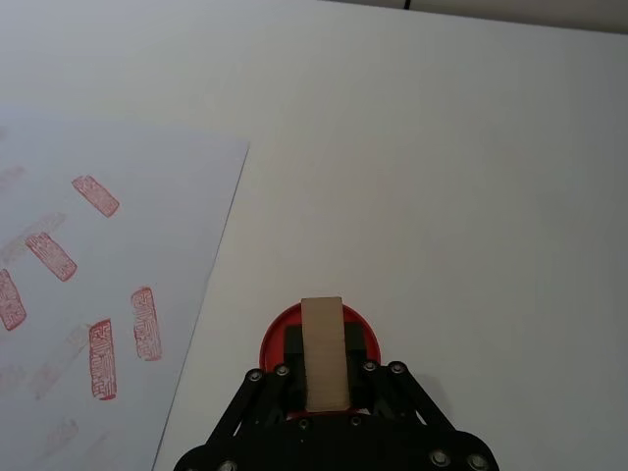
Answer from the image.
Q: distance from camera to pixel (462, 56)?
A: 0.316 metres
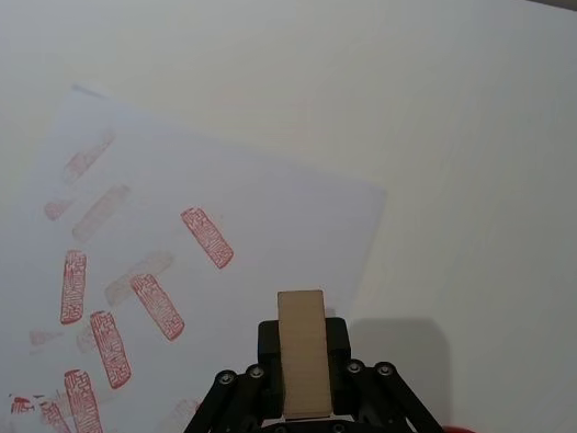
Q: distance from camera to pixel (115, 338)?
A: 0.227 metres
